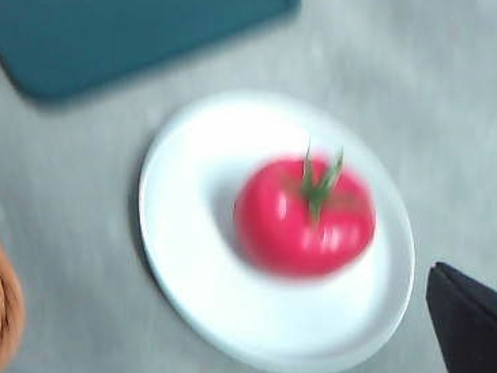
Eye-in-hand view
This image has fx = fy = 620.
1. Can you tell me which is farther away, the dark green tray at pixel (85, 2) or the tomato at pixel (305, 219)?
dark green tray
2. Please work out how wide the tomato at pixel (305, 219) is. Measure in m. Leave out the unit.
0.087
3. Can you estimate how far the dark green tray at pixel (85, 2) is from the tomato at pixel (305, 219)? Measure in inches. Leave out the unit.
9.9
